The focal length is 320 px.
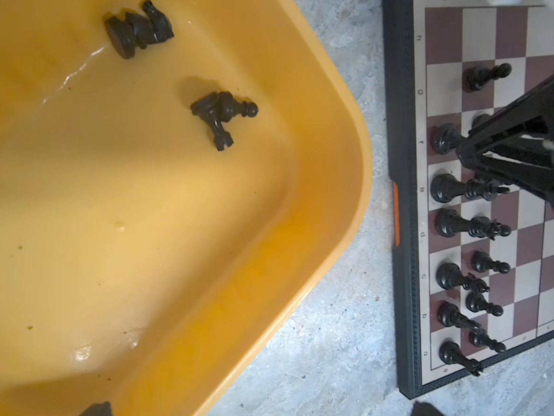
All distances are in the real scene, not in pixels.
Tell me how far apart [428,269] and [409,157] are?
0.269 feet

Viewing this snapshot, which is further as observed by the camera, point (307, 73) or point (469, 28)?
point (469, 28)

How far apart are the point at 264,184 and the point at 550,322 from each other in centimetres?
31.0

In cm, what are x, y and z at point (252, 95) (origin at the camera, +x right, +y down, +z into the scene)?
(-1.6, -6.3, 20.1)

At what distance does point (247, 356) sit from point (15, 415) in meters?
0.143

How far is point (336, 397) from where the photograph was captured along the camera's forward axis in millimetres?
247

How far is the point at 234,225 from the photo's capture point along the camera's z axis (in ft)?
0.663

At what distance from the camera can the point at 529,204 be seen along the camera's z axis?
0.278 metres

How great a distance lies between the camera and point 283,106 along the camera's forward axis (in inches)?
7.66

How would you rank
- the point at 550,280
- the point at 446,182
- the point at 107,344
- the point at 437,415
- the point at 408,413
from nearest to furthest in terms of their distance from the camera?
the point at 437,415, the point at 107,344, the point at 446,182, the point at 408,413, the point at 550,280

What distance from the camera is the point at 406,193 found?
9.20 inches

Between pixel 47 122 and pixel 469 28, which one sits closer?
pixel 47 122

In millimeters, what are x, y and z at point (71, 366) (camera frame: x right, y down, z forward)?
(-122, 88, 173)

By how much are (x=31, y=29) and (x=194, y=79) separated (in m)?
0.077

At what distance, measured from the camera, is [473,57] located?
24.1 centimetres

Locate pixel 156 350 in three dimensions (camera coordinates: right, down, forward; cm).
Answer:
(-7.6, 8.4, 18.9)

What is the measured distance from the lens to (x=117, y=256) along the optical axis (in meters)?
0.178

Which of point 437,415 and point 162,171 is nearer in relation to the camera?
point 437,415

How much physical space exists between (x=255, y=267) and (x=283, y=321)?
48mm

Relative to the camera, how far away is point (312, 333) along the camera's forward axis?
0.767 ft

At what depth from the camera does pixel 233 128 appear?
198 mm

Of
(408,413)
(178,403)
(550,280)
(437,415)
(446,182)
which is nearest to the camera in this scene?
(437,415)

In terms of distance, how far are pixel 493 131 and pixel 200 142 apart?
0.168m
